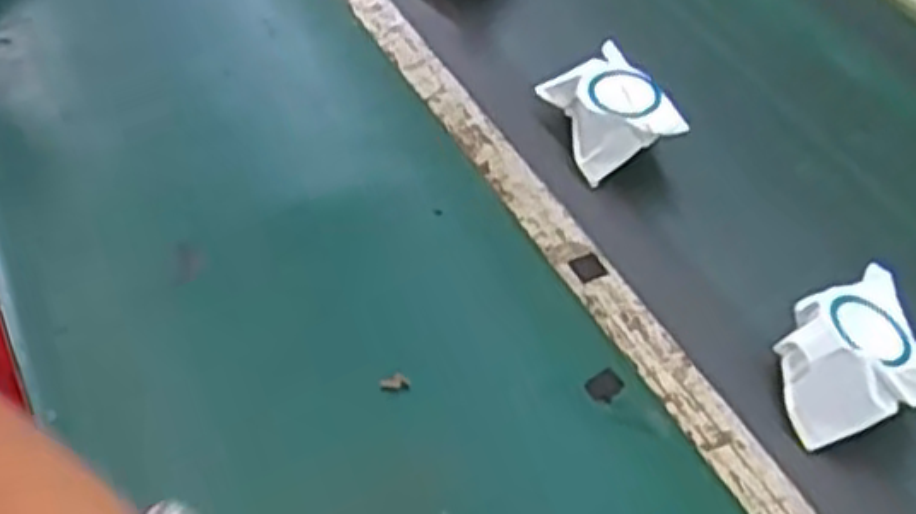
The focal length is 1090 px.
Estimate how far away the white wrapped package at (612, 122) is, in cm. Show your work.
Endpoints: (578, 64), (634, 156)
Real size ~ 8.3 cm
Apparent size = sqrt((634 - 578)**2 + (156 - 64)**2) = 108 px
Depth = focal length * real size / apparent size = 1090 * 8.3 / 108 = 83.8 cm
